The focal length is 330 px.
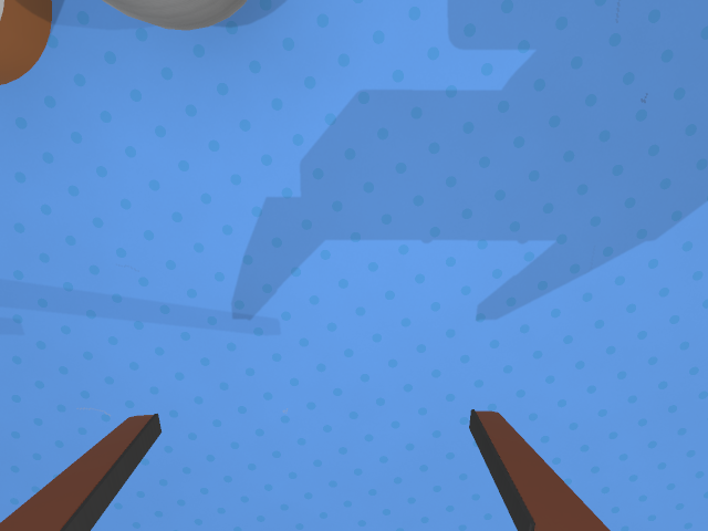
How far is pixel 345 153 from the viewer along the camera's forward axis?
0.386 ft

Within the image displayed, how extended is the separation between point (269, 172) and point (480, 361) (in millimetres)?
113

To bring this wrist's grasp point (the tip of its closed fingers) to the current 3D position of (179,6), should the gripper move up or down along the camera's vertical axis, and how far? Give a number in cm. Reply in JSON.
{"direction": "up", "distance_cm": 10.7}

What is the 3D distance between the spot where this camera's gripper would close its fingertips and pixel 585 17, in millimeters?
154

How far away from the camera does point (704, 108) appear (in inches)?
4.49

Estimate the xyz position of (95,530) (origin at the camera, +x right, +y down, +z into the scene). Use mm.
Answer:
(-125, 128, 159)

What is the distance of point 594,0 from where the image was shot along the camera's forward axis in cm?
10.6

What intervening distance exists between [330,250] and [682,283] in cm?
13.9

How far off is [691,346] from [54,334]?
0.859 ft

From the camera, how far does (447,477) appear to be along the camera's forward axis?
5.95 inches

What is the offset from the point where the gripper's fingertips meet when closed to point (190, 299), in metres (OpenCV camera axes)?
(-0.054, -0.032, 0.035)

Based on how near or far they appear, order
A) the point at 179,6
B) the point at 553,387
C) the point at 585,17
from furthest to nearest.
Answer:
the point at 553,387 > the point at 585,17 > the point at 179,6

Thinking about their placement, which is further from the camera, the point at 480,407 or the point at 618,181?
the point at 480,407

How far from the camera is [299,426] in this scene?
145 millimetres

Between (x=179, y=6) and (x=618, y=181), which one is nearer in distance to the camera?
(x=179, y=6)

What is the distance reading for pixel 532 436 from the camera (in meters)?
0.146

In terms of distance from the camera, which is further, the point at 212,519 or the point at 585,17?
the point at 212,519

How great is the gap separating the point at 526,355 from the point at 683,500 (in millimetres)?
112

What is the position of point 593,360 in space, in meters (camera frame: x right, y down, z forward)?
(0.100, 0.039, 0.137)

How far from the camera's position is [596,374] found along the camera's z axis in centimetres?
13.9

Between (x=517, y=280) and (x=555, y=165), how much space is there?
1.74 inches

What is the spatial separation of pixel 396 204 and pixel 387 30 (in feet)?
0.186

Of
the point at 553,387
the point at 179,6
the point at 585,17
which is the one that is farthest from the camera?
the point at 553,387

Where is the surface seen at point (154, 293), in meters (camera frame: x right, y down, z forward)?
(-0.079, 0.011, 0.130)

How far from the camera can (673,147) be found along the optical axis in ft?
0.384

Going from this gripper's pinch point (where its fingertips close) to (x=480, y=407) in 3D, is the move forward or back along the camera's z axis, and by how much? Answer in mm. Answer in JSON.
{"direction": "forward", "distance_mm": 47}

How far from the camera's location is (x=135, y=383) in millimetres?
140
